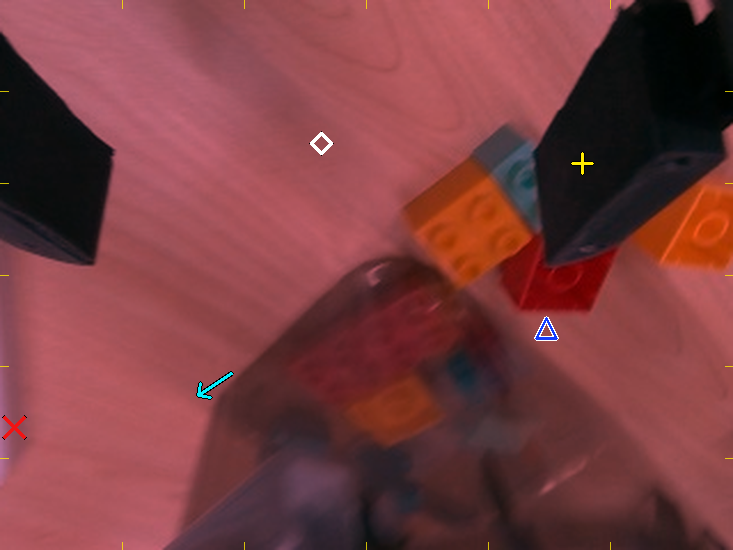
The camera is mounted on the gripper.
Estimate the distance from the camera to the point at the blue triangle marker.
0.224 m
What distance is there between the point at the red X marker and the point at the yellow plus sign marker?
0.236 m
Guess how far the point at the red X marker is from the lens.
0.206 m
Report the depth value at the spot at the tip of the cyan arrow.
0.216 m
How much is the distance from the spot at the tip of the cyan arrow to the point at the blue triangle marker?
0.157 m
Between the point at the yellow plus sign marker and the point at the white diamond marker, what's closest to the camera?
The point at the yellow plus sign marker
